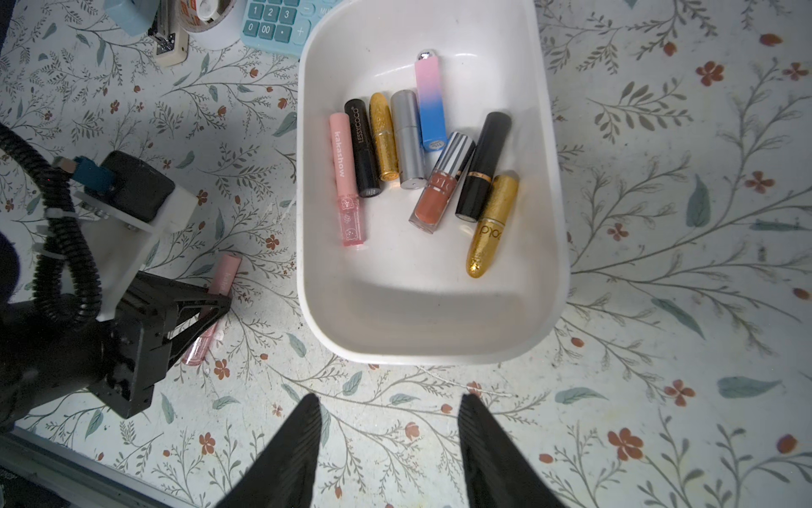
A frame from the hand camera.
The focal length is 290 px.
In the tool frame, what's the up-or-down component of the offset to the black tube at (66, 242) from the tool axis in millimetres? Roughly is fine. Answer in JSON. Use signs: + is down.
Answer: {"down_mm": -24}
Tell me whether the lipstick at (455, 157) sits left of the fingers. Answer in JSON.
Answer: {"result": false}
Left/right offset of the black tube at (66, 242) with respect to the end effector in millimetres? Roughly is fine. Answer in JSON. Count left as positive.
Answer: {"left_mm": 172}
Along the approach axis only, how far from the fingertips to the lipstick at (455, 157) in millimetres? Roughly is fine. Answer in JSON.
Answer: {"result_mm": 168}
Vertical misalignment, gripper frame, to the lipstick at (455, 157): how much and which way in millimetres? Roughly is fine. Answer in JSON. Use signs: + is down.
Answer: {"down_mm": -47}
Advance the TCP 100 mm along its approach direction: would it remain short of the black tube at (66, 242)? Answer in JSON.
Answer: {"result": false}
